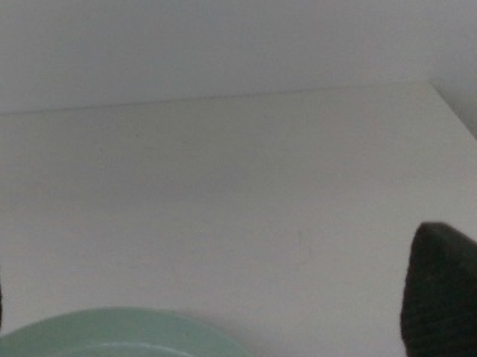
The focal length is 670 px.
[request] What's the straight-line gap from fingertip to the green bowl near 122,336?
1: 25.6 cm
2: 48.9 cm
3: 178.1 cm
4: 93.3 cm
[reply] 1: 25.6 cm
